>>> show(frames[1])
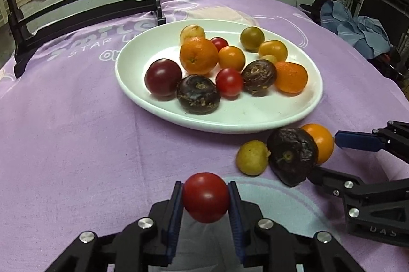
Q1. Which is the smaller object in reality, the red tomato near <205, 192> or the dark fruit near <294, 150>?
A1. red tomato

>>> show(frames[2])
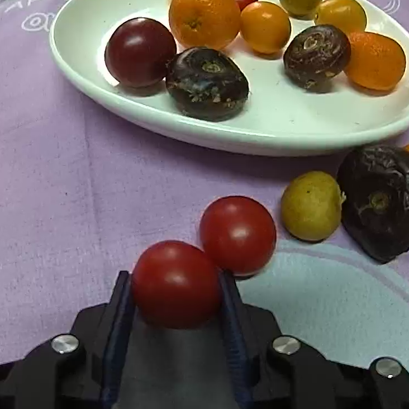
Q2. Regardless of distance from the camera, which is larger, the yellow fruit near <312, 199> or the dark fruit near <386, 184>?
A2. dark fruit

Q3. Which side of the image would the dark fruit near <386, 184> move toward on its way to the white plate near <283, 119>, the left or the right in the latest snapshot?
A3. left

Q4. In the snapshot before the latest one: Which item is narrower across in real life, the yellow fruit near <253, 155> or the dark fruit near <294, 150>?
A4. yellow fruit

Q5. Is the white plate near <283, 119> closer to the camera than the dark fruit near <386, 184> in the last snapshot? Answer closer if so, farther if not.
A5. farther

